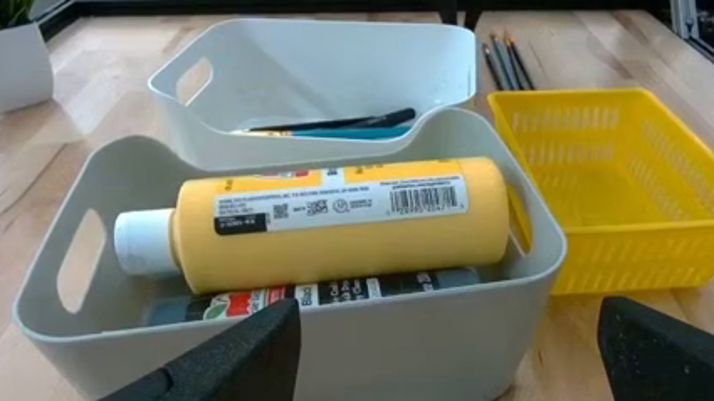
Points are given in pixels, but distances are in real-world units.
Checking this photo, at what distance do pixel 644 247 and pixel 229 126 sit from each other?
1.024 feet

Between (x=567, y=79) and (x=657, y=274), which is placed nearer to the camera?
(x=657, y=274)

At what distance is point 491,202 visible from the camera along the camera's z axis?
224mm

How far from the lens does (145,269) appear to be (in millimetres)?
232

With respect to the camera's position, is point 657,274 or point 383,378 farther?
point 657,274

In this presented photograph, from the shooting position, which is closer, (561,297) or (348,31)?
(561,297)

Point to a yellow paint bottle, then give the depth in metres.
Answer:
[331,220], 0.221 metres

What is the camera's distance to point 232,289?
230mm

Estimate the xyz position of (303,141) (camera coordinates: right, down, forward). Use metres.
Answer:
(-0.031, -0.034, 0.327)

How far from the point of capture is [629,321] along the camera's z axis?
3.52 inches

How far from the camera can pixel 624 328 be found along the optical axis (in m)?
0.091

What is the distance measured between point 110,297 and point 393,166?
134 mm

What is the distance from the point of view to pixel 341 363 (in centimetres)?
19.9

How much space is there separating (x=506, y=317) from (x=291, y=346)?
0.386 ft

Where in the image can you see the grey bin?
[392, 361]

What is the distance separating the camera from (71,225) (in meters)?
0.237

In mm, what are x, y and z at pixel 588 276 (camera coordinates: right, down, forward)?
(119, 39, 268)

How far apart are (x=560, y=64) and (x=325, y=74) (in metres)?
0.256

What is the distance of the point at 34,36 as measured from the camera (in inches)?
18.84
